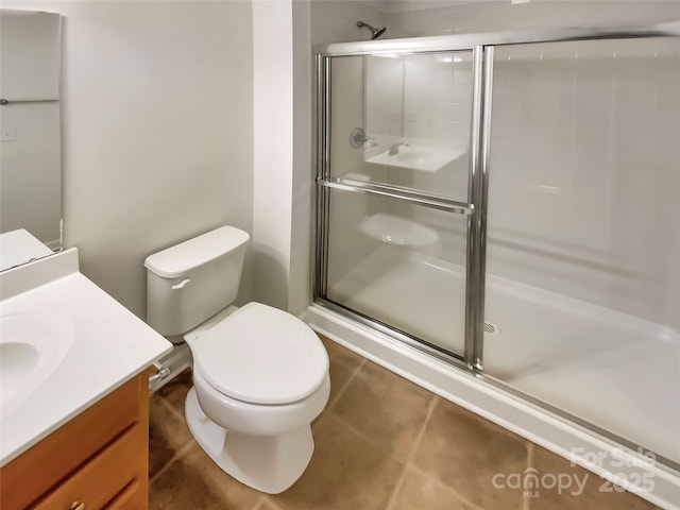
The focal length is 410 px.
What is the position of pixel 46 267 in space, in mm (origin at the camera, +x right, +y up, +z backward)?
(-903, -38, -1271)

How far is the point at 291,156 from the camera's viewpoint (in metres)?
1.83

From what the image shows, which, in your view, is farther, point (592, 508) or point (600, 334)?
point (600, 334)

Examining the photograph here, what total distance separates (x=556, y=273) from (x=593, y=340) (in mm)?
408

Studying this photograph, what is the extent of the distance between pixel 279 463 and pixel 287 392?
37 cm

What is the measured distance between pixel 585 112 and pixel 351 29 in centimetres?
122

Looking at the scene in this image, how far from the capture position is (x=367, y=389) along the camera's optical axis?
1839mm

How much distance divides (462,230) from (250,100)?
1110 millimetres

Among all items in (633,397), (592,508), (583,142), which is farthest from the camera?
(583,142)

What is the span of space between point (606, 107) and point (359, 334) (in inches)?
62.1

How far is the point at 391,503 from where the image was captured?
4.49 feet

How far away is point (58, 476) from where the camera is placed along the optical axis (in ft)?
2.70

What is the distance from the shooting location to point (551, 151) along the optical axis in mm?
2123

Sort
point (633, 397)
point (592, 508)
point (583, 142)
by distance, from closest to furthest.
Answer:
point (592, 508), point (633, 397), point (583, 142)

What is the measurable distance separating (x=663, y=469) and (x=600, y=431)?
0.19 meters

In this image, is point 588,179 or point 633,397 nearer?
point 633,397

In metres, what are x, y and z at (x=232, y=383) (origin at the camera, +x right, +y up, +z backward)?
(-0.32, -0.39, -1.24)

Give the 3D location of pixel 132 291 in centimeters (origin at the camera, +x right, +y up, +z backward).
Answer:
(-81, -14, -160)

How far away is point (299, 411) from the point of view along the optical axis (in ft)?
4.05

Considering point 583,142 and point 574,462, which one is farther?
point 583,142

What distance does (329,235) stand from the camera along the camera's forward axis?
2176mm

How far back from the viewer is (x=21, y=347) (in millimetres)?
1000

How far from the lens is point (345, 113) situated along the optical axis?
2072 mm
